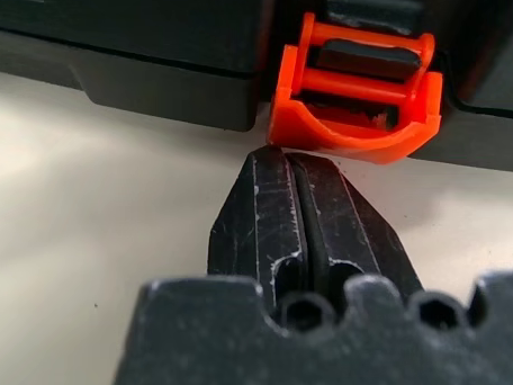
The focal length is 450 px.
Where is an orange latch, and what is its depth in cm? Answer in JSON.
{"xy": [339, 130], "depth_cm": 7.9}
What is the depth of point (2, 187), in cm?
10.6
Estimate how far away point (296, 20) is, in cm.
7.7
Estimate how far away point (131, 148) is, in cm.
11.2
